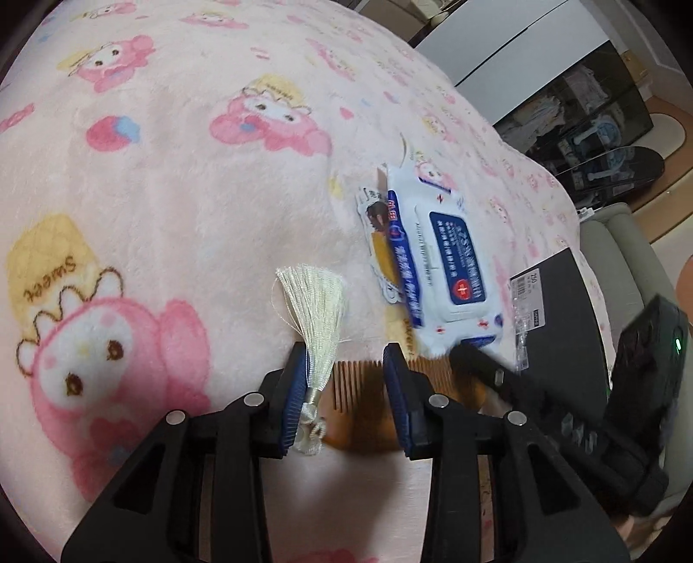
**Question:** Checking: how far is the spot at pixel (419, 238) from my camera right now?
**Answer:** That's 0.183 metres.

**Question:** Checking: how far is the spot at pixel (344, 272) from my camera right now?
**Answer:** That's 0.141 metres.

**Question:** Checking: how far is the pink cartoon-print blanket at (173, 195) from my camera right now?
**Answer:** That's 0.094 metres.

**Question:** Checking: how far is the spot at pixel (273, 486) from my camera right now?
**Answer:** That's 0.077 metres.

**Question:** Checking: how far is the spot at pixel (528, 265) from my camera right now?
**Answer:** That's 0.390 metres.

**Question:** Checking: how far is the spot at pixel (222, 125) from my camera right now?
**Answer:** That's 0.123 metres.

